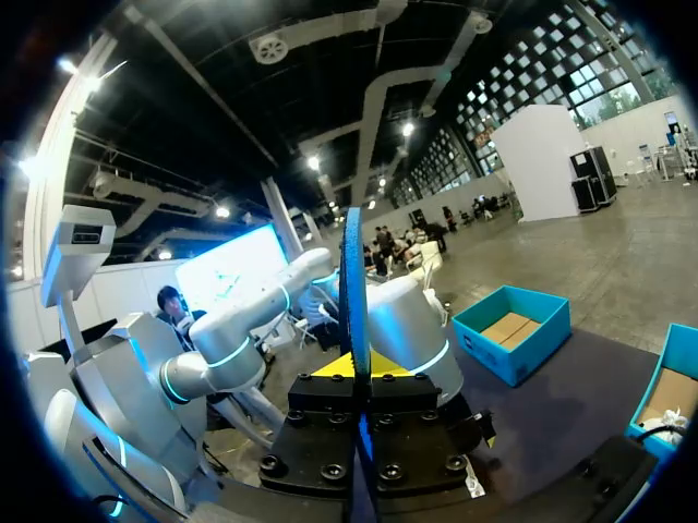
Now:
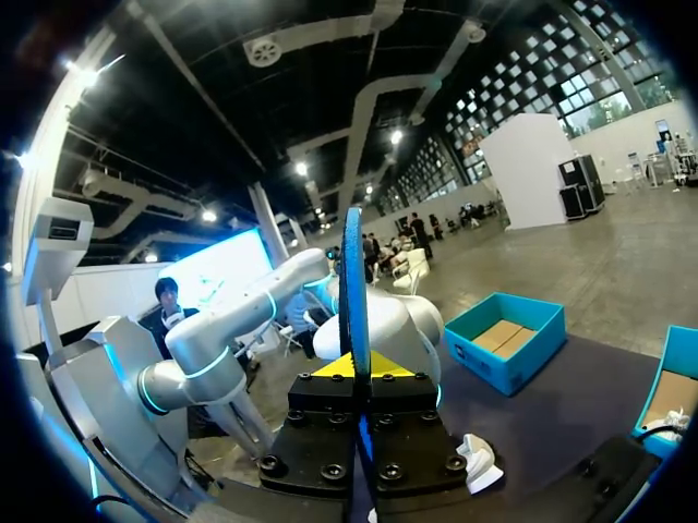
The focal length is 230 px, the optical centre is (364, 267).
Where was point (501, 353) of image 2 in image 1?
[507, 345]
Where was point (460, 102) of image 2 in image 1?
[471, 94]
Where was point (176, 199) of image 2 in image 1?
[188, 197]
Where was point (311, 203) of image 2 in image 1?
[324, 196]
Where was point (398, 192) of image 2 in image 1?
[411, 184]
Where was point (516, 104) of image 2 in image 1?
[526, 94]
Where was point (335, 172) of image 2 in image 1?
[347, 166]
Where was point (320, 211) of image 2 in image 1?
[333, 205]
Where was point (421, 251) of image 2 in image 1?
[434, 243]
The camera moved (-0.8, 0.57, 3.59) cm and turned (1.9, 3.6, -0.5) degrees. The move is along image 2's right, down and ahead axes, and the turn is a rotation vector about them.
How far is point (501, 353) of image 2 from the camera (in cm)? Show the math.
Match in image 1: (507, 345)
Lens distortion: too large to triangulate
Depth ≈ 67.3 cm
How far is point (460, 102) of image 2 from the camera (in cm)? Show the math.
Match in image 1: (471, 94)
Lens distortion: too large to triangulate
Depth ≈ 521.4 cm
